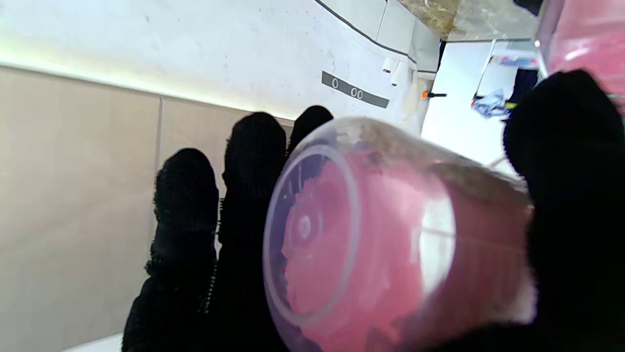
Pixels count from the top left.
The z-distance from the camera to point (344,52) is 77.7 cm.
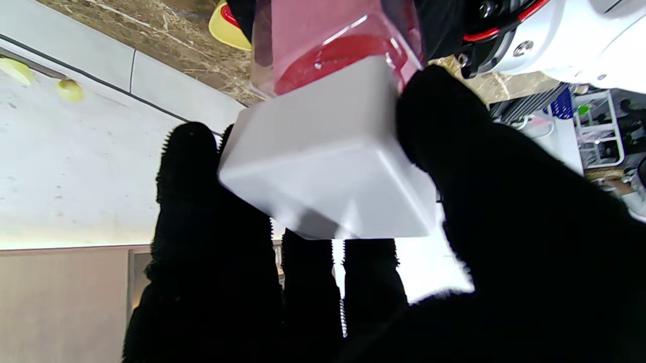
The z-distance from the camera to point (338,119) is 7.8 cm.
